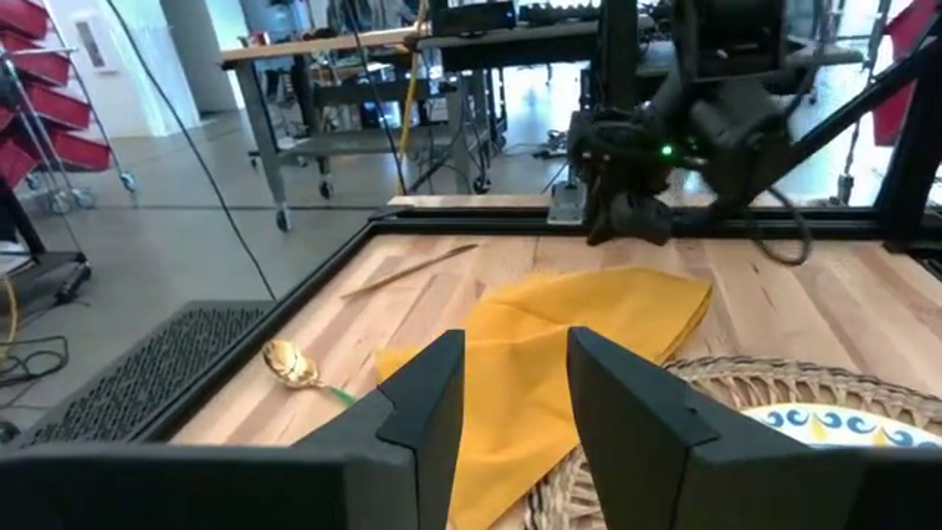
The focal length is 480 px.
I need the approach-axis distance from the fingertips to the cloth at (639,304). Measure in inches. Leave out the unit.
13.8

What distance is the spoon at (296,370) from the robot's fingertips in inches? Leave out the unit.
15.9

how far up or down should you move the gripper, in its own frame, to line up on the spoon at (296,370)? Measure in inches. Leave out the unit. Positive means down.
7.6

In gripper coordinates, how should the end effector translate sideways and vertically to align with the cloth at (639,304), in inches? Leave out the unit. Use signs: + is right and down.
[6.2, 5.7]

